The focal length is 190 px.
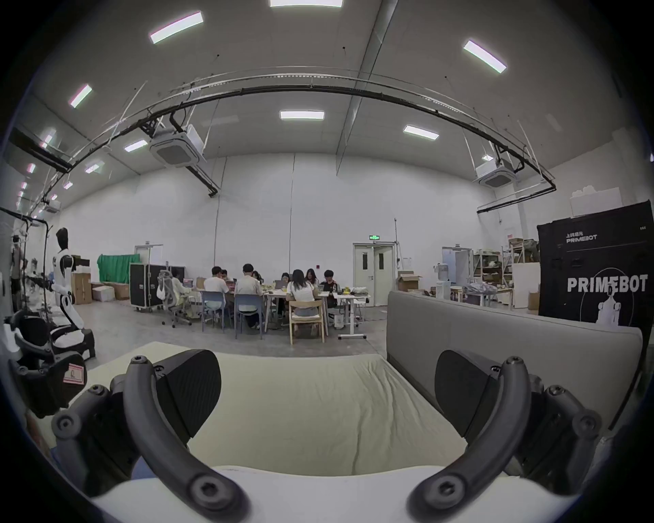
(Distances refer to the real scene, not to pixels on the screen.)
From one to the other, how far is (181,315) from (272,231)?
12.048 ft

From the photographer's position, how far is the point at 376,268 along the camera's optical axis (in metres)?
6.432

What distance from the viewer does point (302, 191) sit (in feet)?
20.338

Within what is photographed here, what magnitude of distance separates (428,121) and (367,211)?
367.7 centimetres

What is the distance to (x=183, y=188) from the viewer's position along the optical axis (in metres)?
5.635

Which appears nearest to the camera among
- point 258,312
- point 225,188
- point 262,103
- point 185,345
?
point 185,345

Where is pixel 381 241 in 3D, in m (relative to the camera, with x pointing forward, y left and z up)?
(6.414, -1.853, 0.680)

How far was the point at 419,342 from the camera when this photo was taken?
878 mm

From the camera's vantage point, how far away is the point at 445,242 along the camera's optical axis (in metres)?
6.834

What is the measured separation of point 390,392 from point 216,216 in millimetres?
6768

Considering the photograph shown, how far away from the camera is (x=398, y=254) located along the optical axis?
6486mm

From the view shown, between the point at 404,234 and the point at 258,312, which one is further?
the point at 404,234

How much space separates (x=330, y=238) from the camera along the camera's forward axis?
6204 millimetres

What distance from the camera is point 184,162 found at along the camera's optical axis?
112.39 inches

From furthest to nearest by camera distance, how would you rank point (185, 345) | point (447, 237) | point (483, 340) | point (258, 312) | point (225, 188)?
1. point (447, 237)
2. point (225, 188)
3. point (258, 312)
4. point (185, 345)
5. point (483, 340)

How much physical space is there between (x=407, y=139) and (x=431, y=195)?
8.529ft

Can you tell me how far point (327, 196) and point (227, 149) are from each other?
403.0 cm

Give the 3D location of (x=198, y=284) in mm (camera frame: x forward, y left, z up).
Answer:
(3795, 2940, -525)

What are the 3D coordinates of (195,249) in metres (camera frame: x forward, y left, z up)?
(5.600, 4.477, 0.412)

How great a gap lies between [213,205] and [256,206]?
160.2 cm

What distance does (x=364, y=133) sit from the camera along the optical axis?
5.198 m

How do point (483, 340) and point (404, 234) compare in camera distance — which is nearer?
point (483, 340)
